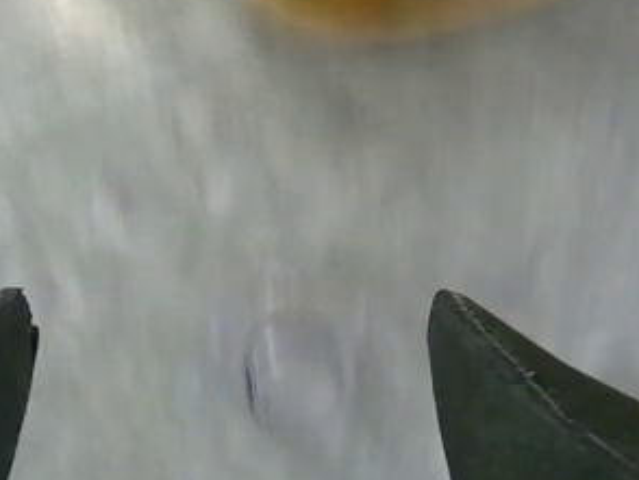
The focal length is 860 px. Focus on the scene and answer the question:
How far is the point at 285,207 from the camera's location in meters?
0.40

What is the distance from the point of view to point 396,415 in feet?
1.37

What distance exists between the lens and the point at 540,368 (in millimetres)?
108

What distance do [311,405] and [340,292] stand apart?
5.5 cm

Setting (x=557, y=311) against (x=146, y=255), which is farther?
(x=557, y=311)

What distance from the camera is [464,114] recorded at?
0.41m

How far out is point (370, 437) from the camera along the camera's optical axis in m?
0.41

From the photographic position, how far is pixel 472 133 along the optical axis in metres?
0.41

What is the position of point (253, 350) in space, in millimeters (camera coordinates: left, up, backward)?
(32, -52, -404)

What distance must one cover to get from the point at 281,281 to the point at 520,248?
117mm

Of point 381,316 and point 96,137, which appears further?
point 381,316

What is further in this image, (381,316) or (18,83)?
(381,316)

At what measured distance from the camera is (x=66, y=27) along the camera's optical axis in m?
0.38

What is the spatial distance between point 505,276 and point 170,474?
0.18 m

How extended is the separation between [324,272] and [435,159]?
0.08m

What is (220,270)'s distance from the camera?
0.40 meters

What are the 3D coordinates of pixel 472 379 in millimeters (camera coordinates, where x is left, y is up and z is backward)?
(-21, -19, -123)

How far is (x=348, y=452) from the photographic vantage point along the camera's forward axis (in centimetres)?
41.4

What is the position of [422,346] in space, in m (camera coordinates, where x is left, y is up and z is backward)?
(-0.049, -0.051, -0.417)

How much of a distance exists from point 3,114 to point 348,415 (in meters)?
0.21

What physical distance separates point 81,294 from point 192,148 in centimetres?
8.5
